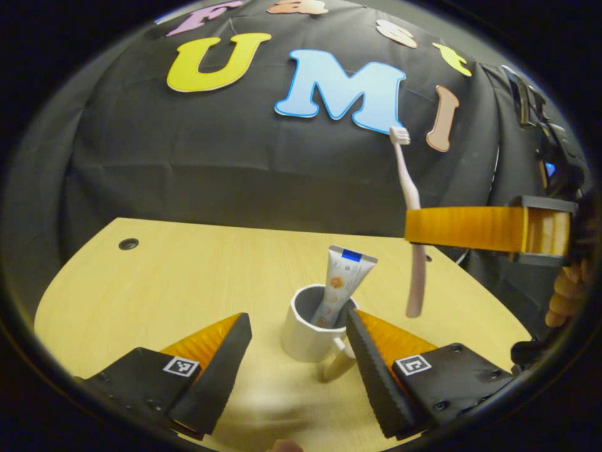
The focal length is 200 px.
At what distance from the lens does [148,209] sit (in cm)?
56.0

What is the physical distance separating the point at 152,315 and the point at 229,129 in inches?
21.70

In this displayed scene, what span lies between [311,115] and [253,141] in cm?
18.9

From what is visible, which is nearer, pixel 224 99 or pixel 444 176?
pixel 224 99

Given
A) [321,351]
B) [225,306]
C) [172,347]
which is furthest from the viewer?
[225,306]

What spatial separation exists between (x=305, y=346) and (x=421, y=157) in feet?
2.40

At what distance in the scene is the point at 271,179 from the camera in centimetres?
58.0

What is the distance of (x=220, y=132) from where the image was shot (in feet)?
1.60

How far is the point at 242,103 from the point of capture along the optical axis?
17.90 inches

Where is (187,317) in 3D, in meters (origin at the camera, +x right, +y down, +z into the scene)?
(-0.194, 0.175, 0.268)

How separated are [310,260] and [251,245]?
0.543 ft

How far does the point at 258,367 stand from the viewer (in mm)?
215

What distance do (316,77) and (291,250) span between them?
58.3 centimetres

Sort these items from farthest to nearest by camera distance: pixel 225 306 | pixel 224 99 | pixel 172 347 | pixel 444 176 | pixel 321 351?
1. pixel 444 176
2. pixel 224 99
3. pixel 225 306
4. pixel 321 351
5. pixel 172 347

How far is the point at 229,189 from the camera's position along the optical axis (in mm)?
578

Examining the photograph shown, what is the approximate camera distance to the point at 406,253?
0.64m

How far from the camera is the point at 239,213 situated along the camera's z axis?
62.1 centimetres

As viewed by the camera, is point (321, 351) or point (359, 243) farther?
point (359, 243)

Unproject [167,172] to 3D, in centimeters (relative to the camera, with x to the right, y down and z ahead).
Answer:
(-42.4, -19.4, 51.7)

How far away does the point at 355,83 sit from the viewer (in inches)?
17.55

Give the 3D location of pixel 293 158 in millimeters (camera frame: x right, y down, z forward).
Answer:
(-21, -224, 557)

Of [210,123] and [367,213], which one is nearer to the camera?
[210,123]

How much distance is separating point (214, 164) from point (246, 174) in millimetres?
105
